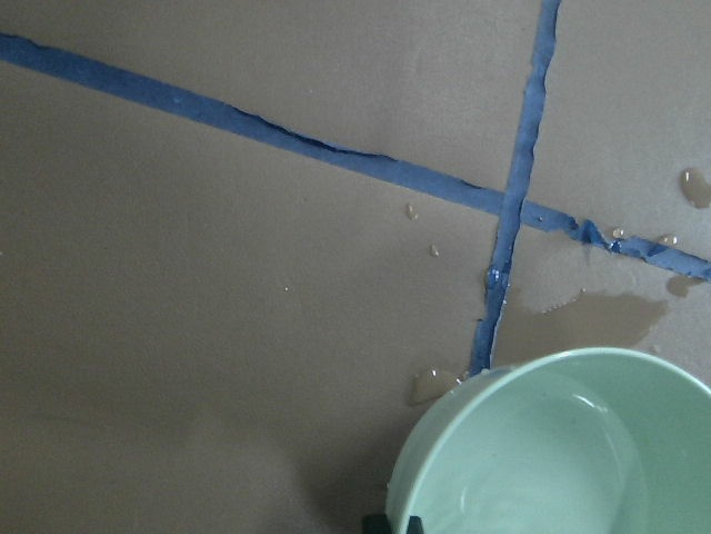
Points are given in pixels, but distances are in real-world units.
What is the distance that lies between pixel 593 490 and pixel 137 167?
211 millimetres

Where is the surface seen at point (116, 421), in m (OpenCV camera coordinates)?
(-0.079, 0.050, 0.171)

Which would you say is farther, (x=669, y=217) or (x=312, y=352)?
(x=669, y=217)

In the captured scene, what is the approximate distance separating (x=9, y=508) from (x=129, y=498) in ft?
0.117

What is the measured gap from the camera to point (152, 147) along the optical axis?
0.584 ft

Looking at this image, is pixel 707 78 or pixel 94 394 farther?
pixel 707 78

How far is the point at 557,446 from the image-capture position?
0.656 ft

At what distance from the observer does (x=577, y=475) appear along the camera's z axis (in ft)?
0.664

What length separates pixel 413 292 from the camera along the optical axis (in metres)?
0.199

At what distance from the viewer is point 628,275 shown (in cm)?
22.5

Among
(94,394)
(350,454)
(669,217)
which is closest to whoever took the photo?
(94,394)

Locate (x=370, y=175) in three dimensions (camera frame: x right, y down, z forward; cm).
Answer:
(0.6, -3.6, 19.7)

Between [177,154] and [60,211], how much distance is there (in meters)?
0.042

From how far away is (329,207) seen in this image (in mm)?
192

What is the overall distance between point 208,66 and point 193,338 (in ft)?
0.317

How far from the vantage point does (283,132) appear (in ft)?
0.622

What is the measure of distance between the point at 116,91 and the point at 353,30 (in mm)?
90

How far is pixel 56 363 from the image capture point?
0.549 feet

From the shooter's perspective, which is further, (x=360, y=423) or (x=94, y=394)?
(x=360, y=423)

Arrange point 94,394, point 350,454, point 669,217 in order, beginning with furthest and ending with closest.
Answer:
point 669,217
point 350,454
point 94,394

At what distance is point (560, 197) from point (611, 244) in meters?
0.031

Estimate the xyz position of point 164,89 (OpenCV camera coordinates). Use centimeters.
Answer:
(-6.6, -6.3, 18.0)

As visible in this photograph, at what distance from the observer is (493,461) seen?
0.194 metres
